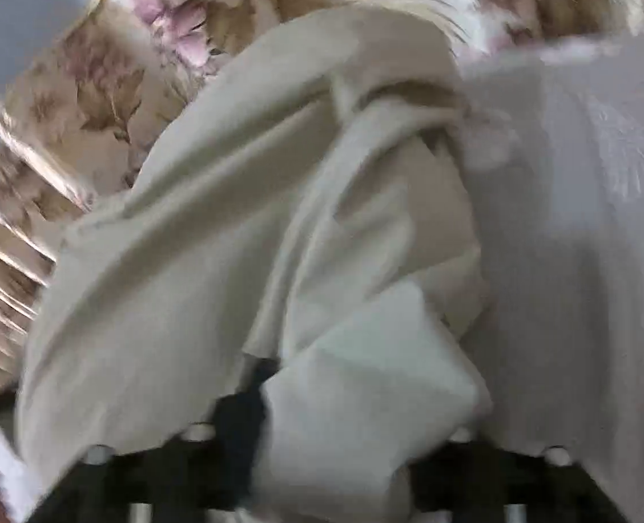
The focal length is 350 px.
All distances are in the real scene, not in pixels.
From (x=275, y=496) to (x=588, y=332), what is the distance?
110 mm

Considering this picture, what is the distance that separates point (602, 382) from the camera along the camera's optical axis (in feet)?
0.27

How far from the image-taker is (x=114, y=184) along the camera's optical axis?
1.272 feet

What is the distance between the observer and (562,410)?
8.5 cm

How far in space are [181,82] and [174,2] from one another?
5.32 inches

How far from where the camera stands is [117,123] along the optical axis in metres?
0.36

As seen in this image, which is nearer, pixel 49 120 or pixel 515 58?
pixel 515 58

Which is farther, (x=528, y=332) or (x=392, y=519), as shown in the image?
(x=528, y=332)

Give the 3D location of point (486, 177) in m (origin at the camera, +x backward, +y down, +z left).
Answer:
(-0.154, -0.041, -0.079)

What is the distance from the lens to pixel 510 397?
0.318 feet

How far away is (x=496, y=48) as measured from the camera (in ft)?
0.74

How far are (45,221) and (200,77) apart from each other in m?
0.41

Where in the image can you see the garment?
(269, 221)

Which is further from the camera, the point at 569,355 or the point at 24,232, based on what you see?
the point at 24,232

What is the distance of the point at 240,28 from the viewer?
10.33 inches

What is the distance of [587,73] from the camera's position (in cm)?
15.4

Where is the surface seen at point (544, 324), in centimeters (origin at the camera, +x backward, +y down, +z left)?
(-10.4, 2.1, -7.8)
